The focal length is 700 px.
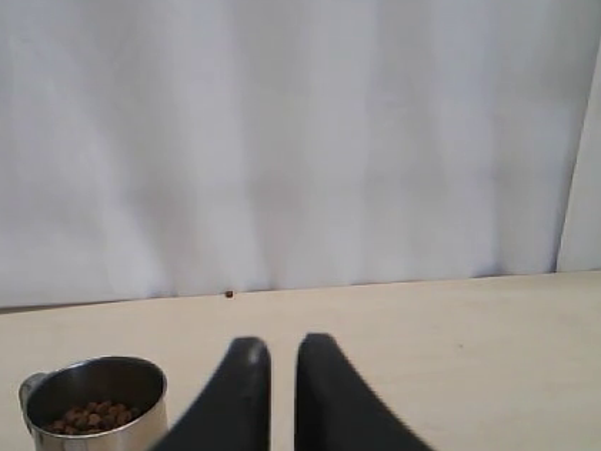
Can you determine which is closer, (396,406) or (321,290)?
(396,406)

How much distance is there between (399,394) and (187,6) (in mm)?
379

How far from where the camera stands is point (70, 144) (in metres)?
0.652

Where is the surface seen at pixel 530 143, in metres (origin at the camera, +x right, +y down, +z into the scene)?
(0.229, -0.082, 0.722)

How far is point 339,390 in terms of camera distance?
3.75 inches

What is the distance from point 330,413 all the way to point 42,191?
2.065 ft

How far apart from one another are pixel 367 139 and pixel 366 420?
2.030 ft

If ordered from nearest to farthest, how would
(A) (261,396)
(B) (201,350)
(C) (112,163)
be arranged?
(A) (261,396) < (B) (201,350) < (C) (112,163)

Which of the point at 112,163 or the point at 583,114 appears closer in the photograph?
the point at 112,163

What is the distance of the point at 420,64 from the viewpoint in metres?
0.676

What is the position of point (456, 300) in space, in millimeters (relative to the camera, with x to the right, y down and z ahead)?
(152, 74, 703)

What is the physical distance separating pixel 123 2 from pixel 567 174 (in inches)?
18.46

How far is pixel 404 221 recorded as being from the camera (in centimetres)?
73.0

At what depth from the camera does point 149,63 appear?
638 millimetres

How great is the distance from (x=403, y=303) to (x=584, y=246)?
21.9cm

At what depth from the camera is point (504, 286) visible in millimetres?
734

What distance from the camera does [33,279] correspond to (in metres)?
0.691

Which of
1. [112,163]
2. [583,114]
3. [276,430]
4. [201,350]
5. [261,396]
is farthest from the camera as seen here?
[583,114]

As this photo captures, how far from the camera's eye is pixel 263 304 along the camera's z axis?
2.290ft

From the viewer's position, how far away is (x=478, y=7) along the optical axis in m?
0.667

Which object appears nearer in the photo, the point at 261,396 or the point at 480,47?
the point at 261,396

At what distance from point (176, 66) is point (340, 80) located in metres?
0.154

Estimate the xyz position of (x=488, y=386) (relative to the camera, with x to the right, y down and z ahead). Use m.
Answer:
(0.146, 0.125, 0.560)
